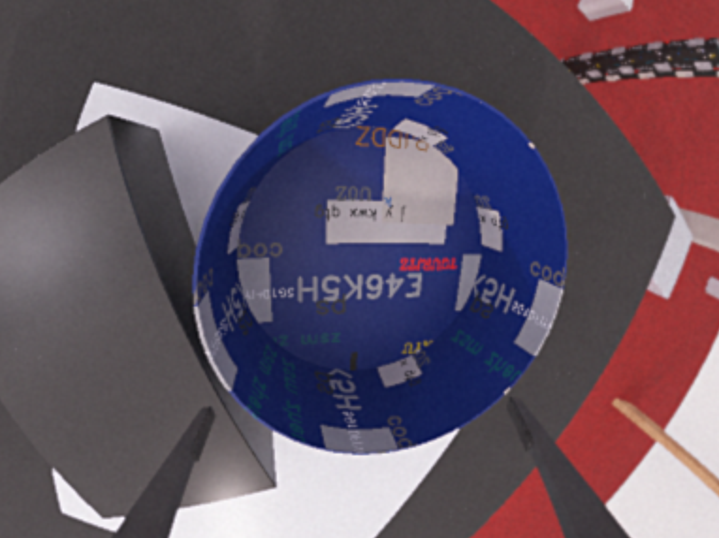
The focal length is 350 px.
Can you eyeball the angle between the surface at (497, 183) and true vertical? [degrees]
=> 9 deg
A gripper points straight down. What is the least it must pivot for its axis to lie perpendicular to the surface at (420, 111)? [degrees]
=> 82 deg
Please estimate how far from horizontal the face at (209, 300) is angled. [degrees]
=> 83 deg
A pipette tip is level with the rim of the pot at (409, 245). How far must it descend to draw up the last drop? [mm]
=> 69mm
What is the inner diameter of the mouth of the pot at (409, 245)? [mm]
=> 176mm
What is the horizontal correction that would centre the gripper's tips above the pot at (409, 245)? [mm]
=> 38mm
